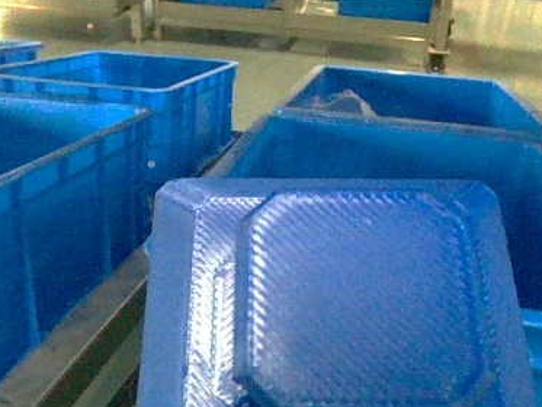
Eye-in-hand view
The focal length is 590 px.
1. Say which is more distant from the camera: pixel column 47, row 281 or pixel column 202, row 289.
pixel column 47, row 281
2. What's the camera's distance to pixel column 102, row 268 (centimeters)? Don't use digits.
sixty centimetres
3. Along the viewing direction, how far away is pixel column 137, row 166 (centimeters)? Don't use digits.
sixty-seven centimetres
